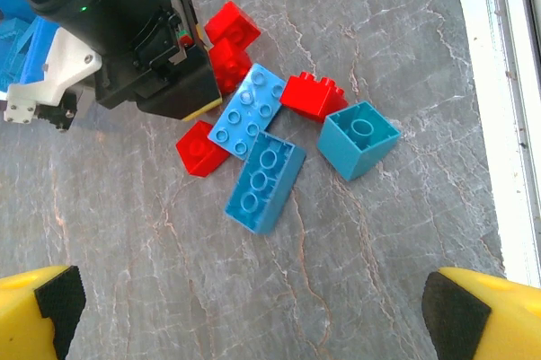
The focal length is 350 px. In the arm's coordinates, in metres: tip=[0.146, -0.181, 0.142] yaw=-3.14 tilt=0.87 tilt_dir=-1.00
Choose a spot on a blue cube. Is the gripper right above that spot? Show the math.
Blue cube: at (356, 137)
Where the gripper would land: (385, 258)
Error right in the image ≈ -0.004 m
Error up in the image ≈ 0.069 m
Image right, in the arm's axes = (cos(yaw), sin(yaw)) = (cos(-3.14), sin(-3.14)) = (-1.000, -0.002)
Image up, in the arm's axes = (-sin(yaw), cos(yaw)) = (0.002, -1.000)
Move = error right × image right + error up × image up = -0.004 × (-1.000, -0.002) + 0.069 × (0.002, -1.000) = (0.004, -0.069) m
Goal = tip + move = (0.146, -0.181) + (0.004, -0.069) = (0.150, -0.250) m
Length of the move = √(0.004² + (-0.069)²) = 0.069 m
Lined up (within 0.02 m)? 0.069 ≥ 0.02, so no
